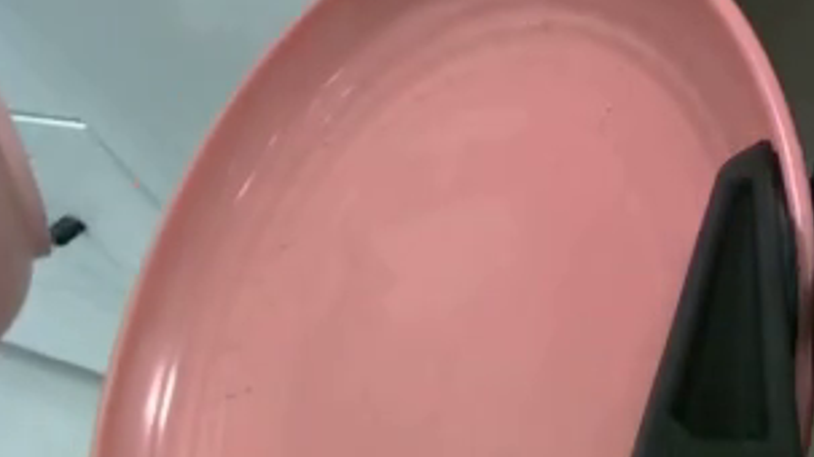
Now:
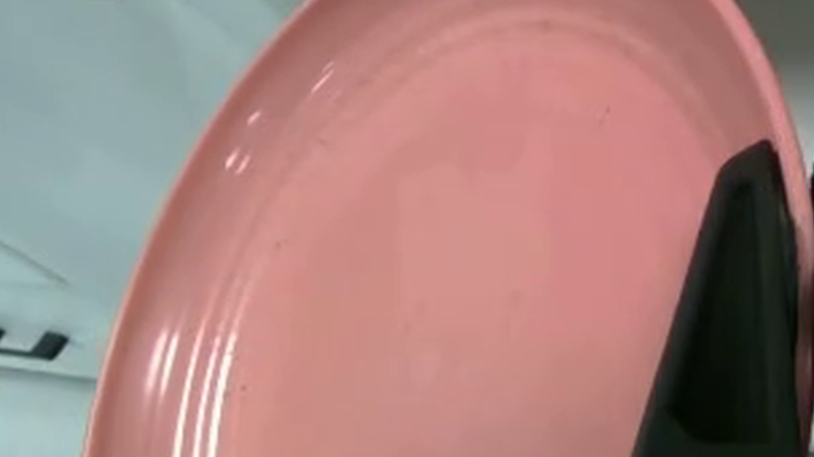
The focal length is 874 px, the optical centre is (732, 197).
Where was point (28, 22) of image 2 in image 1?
hidden
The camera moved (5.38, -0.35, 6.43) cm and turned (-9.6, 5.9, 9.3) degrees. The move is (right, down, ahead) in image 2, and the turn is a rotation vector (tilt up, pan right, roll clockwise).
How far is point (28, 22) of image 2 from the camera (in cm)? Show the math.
In image 1: hidden, so can't triangulate
Depth by eye ≈ 32.8 cm
